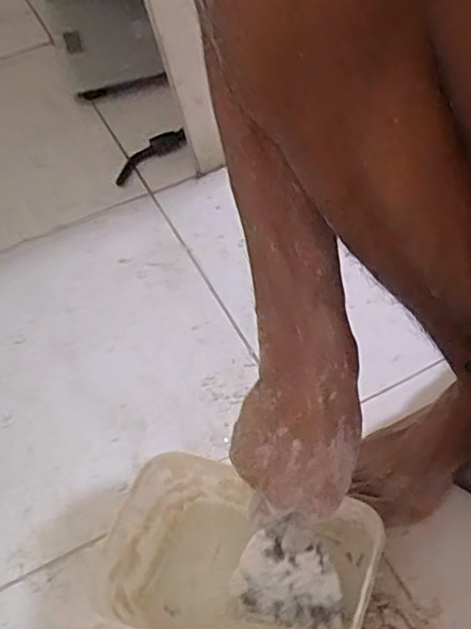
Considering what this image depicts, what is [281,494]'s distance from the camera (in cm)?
34.7

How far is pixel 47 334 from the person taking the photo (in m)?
0.721

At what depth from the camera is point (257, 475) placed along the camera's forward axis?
13.95 inches

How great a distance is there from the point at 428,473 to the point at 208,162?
0.527 meters

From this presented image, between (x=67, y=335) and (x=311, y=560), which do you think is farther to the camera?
(x=67, y=335)

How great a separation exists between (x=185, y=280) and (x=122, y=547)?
13.81 inches

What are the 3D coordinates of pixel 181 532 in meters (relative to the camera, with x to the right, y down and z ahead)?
(-0.047, 0.195, 0.513)

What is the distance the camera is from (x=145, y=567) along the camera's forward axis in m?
0.488

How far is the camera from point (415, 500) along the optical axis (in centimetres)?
46.3

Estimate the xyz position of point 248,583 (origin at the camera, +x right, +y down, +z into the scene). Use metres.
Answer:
(0.008, 0.213, 0.441)

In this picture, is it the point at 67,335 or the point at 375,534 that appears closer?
the point at 375,534

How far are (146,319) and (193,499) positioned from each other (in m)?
0.241

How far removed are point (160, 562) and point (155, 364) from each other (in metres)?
0.222

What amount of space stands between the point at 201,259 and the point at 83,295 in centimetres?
13.9

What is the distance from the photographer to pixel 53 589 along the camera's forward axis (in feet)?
1.691

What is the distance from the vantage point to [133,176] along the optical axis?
34.30 inches

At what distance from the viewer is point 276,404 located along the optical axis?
1.122ft

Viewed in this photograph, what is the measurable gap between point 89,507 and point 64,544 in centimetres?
3.9

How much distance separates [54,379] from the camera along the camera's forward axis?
2.199 feet

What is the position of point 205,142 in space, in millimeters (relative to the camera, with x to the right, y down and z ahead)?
(-25, -195, 821)
